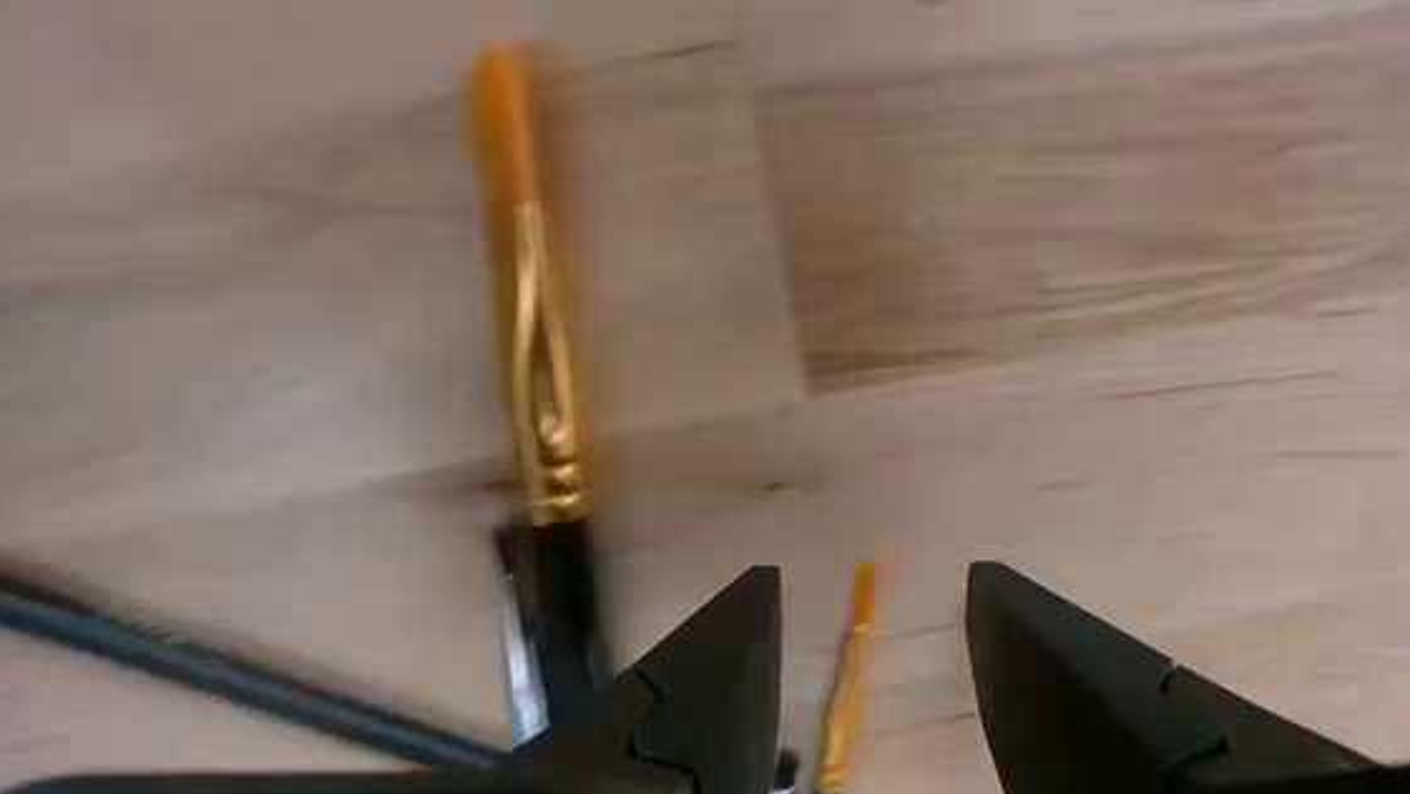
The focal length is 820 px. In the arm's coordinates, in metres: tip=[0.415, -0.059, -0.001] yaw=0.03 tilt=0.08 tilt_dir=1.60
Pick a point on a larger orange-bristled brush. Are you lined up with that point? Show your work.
Larger orange-bristled brush: pixel (534, 300)
Spot straight below the gripper: (884, 565)
Error right in the picture: about -0.045 m
Error up in the picture: about 0.038 m
Picture right, in the arm's axes = (cos(yaw), sin(yaw)) = (cos(0.03), sin(0.03)) = (1.000, 0.030)
Picture up, in the arm's axes = (-sin(yaw), cos(yaw)) = (-0.030, 1.000)
Move = error right * picture right + error up * picture up = -0.045 * (1.000, 0.030) + 0.038 * (-0.030, 1.000) = (-0.046, 0.037) m
Goal = tip + move = (0.415, -0.059) + (-0.046, 0.037) = (0.369, -0.022) m
Distance to move = sqrt((-0.046)^2 + 0.037^2) = 0.059 m
Lined up (within 0.02 m)? 0.059 >= 0.02, so no
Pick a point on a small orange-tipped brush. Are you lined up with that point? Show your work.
Small orange-tipped brush: pixel (840, 679)
Spot straight below the gripper: (884, 565)
Error right in the picture: about -0.006 m
Error up in the picture: about -0.018 m
Picture right, in the arm's axes = (cos(yaw), sin(yaw)) = (cos(0.03), sin(0.03)) = (1.000, 0.030)
Picture up, in the arm's axes = (-sin(yaw), cos(yaw)) = (-0.030, 1.000)
Move = error right * picture right + error up * picture up = -0.006 * (1.000, 0.030) + (-0.018) * (-0.030, 1.000) = (-0.005, -0.018) m
Goal = tip + move = (0.415, -0.059) + (-0.005, -0.018) = (0.410, -0.077) m
Distance to move = sqrt((-0.005)^2 + (-0.018)^2) = 0.019 m
Lined up (within 0.02 m)? 0.019 < 0.02, so yes
